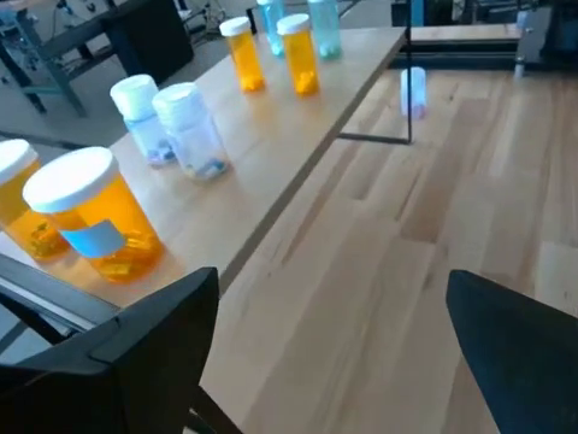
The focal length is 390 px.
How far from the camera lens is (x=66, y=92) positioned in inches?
126.10

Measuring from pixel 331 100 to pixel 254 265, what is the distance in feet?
0.62

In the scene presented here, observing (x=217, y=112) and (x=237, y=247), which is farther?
(x=217, y=112)

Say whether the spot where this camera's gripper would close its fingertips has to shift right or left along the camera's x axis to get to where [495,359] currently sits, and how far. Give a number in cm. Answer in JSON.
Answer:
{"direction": "right", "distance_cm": 3.0}

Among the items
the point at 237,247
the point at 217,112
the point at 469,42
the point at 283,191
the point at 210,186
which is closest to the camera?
the point at 237,247

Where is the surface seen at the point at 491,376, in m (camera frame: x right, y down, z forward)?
(0.046, 0.036, 0.085)

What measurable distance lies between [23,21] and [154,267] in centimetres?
350.8

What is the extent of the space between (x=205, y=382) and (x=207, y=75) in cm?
31.8

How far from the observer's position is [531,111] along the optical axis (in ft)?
1.65

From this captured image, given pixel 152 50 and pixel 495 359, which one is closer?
pixel 495 359

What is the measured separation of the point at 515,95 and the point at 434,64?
15.8 centimetres

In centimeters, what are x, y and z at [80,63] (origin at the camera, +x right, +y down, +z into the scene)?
(-184.9, -136.1, 352.6)

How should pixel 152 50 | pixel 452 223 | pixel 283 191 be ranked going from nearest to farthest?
1. pixel 283 191
2. pixel 452 223
3. pixel 152 50

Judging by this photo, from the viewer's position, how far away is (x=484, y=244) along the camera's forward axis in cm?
36.7

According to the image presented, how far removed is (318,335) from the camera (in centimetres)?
34.0

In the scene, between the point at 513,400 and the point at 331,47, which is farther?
the point at 331,47

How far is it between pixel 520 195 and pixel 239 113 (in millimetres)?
302

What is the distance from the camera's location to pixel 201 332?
92 mm

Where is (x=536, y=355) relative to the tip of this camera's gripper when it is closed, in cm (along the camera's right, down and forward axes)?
(3.2, 0.6, -3.8)

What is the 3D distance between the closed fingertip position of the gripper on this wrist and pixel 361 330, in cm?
24.3

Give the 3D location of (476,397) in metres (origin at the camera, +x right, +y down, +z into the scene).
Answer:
(0.135, 0.130, 0.273)

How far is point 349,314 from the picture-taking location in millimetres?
348

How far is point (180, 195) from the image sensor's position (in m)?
0.28

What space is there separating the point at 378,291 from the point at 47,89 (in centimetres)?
378.4

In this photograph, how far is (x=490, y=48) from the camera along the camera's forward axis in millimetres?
625

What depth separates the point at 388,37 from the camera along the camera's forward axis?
40.8cm

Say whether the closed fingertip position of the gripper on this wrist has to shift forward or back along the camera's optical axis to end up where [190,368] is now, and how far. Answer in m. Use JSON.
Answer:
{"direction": "back", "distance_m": 0.023}
